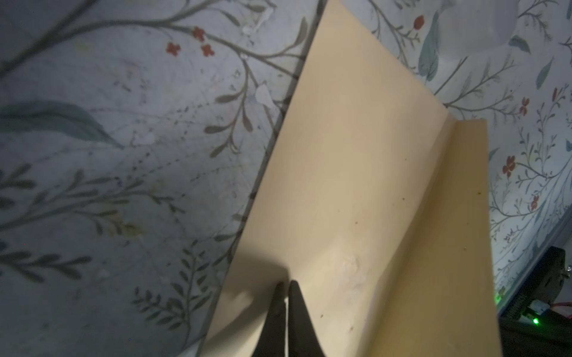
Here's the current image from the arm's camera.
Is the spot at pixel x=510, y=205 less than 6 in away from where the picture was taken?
nope
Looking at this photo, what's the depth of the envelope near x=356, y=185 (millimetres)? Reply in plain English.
In camera coordinates, the envelope near x=356, y=185 has a depth of 105 mm.
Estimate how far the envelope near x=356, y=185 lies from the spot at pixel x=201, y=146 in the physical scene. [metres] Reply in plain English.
The segment joining the spot at pixel x=201, y=146 and the envelope near x=356, y=185 has a length of 0.076 m.
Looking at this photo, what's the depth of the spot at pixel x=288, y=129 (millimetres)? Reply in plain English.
From where the picture was taken, the spot at pixel x=288, y=129 is about 86 mm away.
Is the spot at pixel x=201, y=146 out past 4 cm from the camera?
yep
